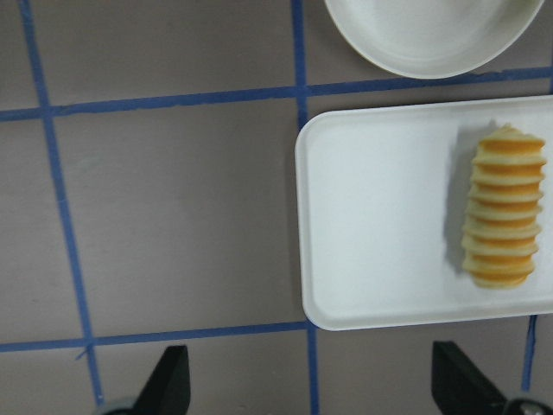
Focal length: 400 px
Give the lateral move that would center the gripper on the white tray seen at [384, 172].
[A] left 91 millimetres
[B] right 91 millimetres
Answer:
B
How far away does the white tray seen at [384, 172] sit from the point where this was shot?
[A] 190 millimetres
[B] 92 millimetres
[C] 391 millimetres
Answer:
C
how far is the white tray seen at [384, 172] off the gripper line vertically in the hand cam
[A] down 66 millimetres
[B] up 66 millimetres
Answer:
B
